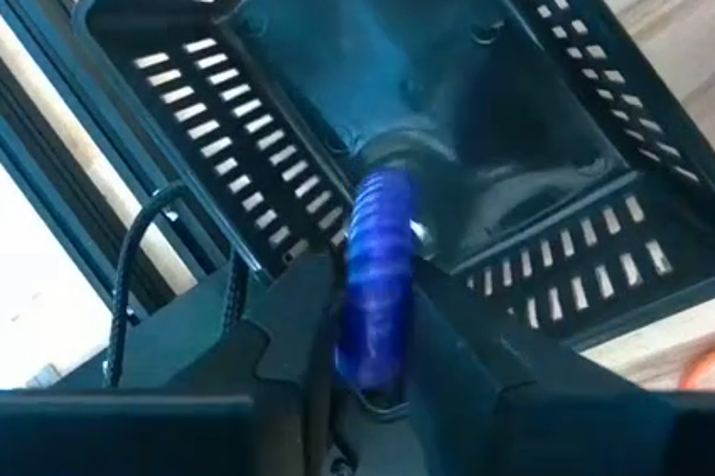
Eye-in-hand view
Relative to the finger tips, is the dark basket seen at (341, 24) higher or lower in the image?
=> higher
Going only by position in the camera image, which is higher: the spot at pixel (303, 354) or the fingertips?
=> the fingertips
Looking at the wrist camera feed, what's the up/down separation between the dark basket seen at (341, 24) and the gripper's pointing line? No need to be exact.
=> up by 4 centimeters
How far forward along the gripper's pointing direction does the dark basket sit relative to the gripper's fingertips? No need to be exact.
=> around 10 centimeters
